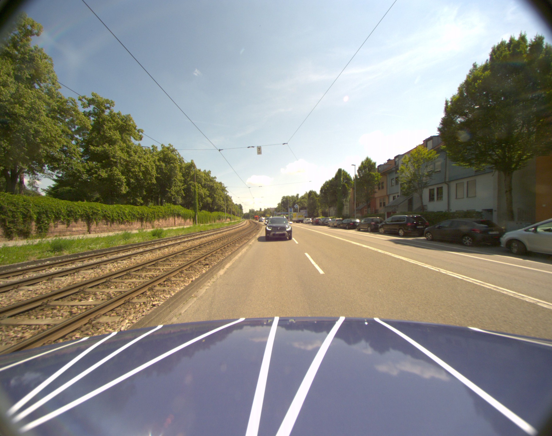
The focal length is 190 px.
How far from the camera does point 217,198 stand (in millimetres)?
57099

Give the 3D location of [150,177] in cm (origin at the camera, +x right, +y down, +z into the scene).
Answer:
(-1692, -577, 2595)

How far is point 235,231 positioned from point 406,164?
23790 mm

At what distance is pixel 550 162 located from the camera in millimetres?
13018

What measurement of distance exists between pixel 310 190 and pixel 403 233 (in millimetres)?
49607

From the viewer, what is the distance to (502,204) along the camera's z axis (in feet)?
50.5

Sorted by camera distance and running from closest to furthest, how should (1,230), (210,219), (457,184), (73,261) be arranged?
(73,261) < (1,230) < (457,184) < (210,219)

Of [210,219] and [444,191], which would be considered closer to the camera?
[444,191]

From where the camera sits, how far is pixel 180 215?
32.8 metres

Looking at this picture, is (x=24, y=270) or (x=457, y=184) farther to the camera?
(x=457, y=184)

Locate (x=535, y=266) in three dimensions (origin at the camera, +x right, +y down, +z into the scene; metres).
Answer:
(9.24, 1.64, 6.94)

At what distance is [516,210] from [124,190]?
3705 centimetres

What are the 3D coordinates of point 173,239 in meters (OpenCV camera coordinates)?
(-8.07, 1.50, 15.11)

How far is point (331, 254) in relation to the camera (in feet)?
26.9

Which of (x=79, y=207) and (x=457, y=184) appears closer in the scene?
(x=79, y=207)

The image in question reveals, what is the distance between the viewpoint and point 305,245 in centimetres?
1100

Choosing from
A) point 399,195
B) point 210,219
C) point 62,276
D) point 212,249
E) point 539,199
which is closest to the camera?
point 62,276

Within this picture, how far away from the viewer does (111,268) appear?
264 inches

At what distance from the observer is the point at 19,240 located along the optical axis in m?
12.1

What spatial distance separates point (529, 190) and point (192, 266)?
24.7 m

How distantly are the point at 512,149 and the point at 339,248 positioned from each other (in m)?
12.2

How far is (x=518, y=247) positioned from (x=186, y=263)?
13484 mm

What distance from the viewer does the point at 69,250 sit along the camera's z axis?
7.98 metres
